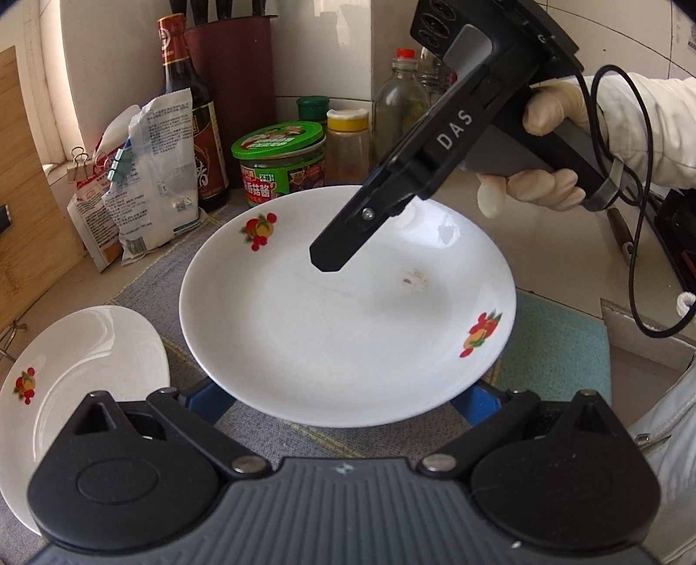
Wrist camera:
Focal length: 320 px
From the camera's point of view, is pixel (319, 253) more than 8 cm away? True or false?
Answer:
True
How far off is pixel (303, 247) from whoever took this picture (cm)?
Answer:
21.9 cm from the camera.
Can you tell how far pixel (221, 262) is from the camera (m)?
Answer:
Estimated at 0.184 m.
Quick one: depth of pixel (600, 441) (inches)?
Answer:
I'd estimate 2.1 in.
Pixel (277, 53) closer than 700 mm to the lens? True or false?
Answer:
True
